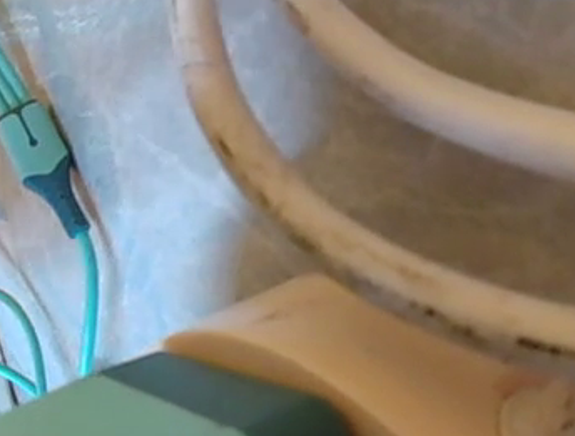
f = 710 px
Q: is the spot at (405, 25) behind the spot at (39, 241) depth-wise
Answer yes or no.
A: No.
Q: is the spot at (500, 306) behind the spot at (345, 112) depth-wise
Answer yes or no.
A: No.
Q: Length of the straight line joining the spot at (557, 236) and the spot at (490, 107), in cm?
A: 2.1 cm.
Q: Is the spot at (266, 363) more distant from the camera than 4 cm? Answer yes or no.
A: Yes.
Q: Depth reading at the spot at (490, 107), in cm?
A: 7.7 cm.
